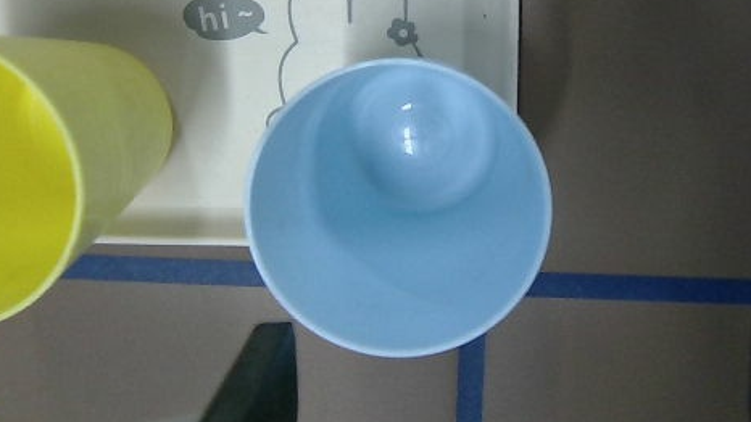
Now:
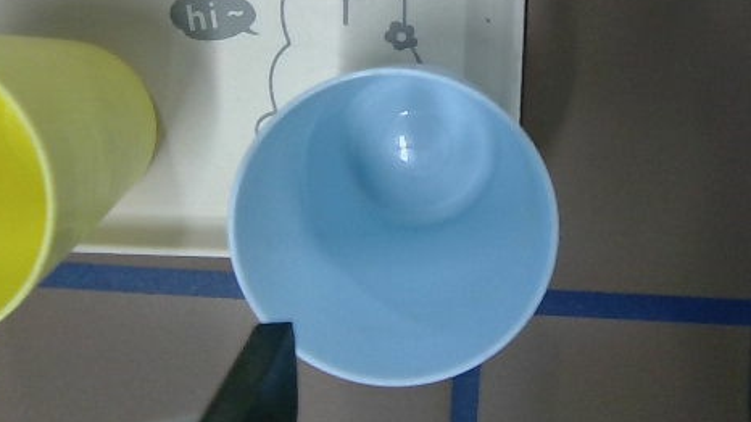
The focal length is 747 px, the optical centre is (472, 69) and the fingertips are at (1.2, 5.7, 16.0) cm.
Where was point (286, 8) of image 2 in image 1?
[293, 8]
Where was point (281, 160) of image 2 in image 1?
[291, 150]
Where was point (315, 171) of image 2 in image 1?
[323, 160]
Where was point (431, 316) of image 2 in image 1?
[434, 294]
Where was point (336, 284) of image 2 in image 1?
[345, 267]
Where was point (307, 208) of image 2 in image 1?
[316, 195]
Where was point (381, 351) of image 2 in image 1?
[388, 325]
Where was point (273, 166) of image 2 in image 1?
[283, 156]
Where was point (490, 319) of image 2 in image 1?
[488, 293]
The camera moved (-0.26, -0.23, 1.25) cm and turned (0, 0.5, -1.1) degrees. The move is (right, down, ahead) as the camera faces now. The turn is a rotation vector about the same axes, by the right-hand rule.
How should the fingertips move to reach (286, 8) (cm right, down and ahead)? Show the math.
Same point in image 1: (293, 8)
Lens distortion: small
With the camera's turn undone = (293, 8) rotated by (0, -0.5, 1.1) degrees = (287, 4)
Shift in y = 4 - 8 = -4 px, too small to triangulate
Estimated depth ≈ 25.1 cm
Right of the camera = (x - centre x) × depth / focal length = (286 - 472) × 25.1 / 747 = -6.2 cm
Down from the camera = (y - centre y) × depth / focal length = (8 - 69) × 25.1 / 747 = -2.0 cm
Offset = (right, down, depth) - fingertips = (-6.2, -2.0, 25.1) - (1.2, 5.7, 16.0) = (-7.4, -7.7, 9.1) cm
Would the fingertips close on that exact spot? no
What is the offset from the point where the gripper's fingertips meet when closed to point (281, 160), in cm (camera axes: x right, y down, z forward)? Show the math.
Same point in image 1: (291, 150)
Lens distortion: small
With the camera's turn undone = (291, 150) rotated by (0, -0.5, 1.1) degrees = (283, 147)
Shift in y = 147 - 160 = -13 px
Pixels from centre = 147 - 69 = 78 px
Depth = (focal length × move down - pixels from centre × move ahead) / shift = (747 × (-0.23) - 78 × 1.25) / (-13) = (-171.81 - 97.5) / (-13) = -269.31 / (-13) = 20.7 cm
Right of the camera = (x - centre x) × depth / focal length = (281 - 472) × 20.7 / 747 = -5.3 cm
Down from the camera = (y - centre y) × depth / focal length = (160 - 69) × 20.7 / 747 = 2.5 cm
Offset = (right, down, depth) - fingertips = (-5.3, 2.5, 20.7) - (1.2, 5.7, 16.0) = (-6.5, -3.2, 4.7) cm
Would the fingertips close on that exact spot? no
